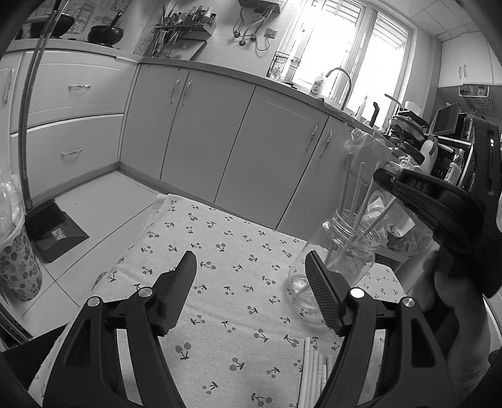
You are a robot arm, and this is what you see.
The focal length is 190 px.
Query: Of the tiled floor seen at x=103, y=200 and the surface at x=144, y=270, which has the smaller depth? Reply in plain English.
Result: That's the surface at x=144, y=270.
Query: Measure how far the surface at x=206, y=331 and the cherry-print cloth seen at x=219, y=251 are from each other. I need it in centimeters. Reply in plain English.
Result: I get 11.8 centimeters.
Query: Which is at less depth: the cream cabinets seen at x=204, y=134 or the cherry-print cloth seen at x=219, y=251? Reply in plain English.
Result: Looks like the cherry-print cloth.
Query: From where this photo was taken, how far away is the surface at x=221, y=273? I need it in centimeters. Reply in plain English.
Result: About 21.9 centimeters from the camera.
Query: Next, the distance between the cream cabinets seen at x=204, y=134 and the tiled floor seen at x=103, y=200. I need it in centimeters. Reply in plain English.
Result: Estimated: 65.4 centimeters.
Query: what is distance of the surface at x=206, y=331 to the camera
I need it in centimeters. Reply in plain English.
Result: Around 14.7 centimeters.
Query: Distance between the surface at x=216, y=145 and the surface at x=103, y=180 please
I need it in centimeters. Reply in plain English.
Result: They're about 76.3 centimeters apart.
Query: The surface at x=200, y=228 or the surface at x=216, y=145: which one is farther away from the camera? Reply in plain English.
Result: Probably the surface at x=216, y=145.
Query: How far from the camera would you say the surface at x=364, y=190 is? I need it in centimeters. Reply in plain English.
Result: I'd estimate 83.6 centimeters.
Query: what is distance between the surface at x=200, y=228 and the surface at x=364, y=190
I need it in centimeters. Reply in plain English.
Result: Straight line: 85.8 centimeters.
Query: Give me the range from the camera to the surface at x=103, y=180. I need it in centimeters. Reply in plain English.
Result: Looks like 95.4 centimeters.
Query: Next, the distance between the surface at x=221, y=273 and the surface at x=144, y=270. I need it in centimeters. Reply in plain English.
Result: It's about 9.0 centimeters.
